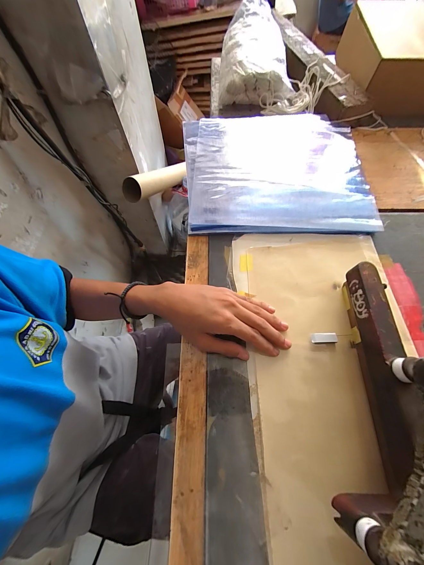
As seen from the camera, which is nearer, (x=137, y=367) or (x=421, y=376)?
(x=421, y=376)

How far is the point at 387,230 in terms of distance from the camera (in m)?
0.374

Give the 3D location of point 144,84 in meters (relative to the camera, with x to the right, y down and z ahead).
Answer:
(-0.277, -0.808, 0.920)

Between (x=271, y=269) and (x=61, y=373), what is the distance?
0.331 m

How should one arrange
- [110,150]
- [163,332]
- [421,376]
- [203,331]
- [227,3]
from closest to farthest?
1. [421,376]
2. [203,331]
3. [163,332]
4. [110,150]
5. [227,3]

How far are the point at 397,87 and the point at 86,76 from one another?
0.734m

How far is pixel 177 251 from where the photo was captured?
4.573ft

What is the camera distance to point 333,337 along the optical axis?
0.294m

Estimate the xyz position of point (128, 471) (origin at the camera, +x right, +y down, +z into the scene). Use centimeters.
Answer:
(-15.1, 34.2, 40.7)

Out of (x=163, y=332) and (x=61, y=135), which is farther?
(x=61, y=135)

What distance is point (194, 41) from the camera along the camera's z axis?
46.72 inches

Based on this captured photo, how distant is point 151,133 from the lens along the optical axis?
0.985 meters

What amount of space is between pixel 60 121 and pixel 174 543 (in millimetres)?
982

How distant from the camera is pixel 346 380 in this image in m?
0.279

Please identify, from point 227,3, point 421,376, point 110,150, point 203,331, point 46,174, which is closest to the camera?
point 421,376

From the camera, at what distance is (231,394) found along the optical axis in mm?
277

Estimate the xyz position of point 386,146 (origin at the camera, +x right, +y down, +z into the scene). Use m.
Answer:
(0.369, -0.288, 0.477)

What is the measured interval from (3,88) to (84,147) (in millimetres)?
300

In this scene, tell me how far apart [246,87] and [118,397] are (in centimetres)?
73.5

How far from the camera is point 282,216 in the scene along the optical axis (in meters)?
0.367

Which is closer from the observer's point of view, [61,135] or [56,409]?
[56,409]

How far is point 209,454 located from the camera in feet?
0.839

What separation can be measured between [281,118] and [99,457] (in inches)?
30.22
